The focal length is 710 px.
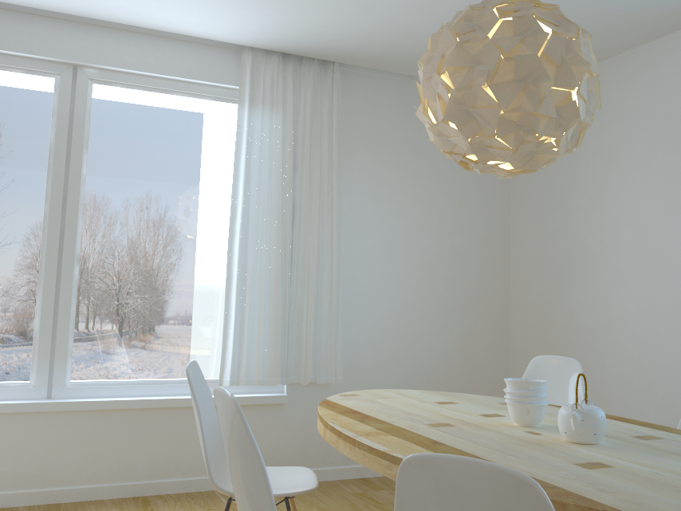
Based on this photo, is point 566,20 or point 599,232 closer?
point 566,20

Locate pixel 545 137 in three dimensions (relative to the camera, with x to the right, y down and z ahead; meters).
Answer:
(0.67, -0.38, 2.27)

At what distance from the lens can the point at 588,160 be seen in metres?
4.49

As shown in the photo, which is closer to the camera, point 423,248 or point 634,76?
point 634,76

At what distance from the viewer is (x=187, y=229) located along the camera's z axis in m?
4.37

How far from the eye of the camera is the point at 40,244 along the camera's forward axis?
4043 millimetres

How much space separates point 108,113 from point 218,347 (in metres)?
1.57

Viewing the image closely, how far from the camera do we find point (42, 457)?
155 inches

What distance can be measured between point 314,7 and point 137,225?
1659 millimetres

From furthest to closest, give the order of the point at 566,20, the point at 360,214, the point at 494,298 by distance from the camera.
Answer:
the point at 494,298 > the point at 360,214 > the point at 566,20

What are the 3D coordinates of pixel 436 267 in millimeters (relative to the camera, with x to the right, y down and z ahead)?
(674, 83, 4950)

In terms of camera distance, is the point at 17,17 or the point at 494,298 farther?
the point at 494,298

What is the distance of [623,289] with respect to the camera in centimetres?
417

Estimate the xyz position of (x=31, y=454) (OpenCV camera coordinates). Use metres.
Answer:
(-1.66, 1.07, 3.90)

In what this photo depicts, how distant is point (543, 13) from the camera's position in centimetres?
223

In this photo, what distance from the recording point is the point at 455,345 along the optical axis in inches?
196

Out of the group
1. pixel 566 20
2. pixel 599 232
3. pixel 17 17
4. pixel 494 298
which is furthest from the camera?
pixel 494 298

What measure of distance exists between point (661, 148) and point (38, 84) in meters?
3.59

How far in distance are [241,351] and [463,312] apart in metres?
1.65

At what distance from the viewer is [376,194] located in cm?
479

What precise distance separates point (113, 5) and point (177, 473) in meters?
2.67

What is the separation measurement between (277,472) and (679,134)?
2.80 metres

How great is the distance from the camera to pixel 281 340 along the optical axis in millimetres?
4330
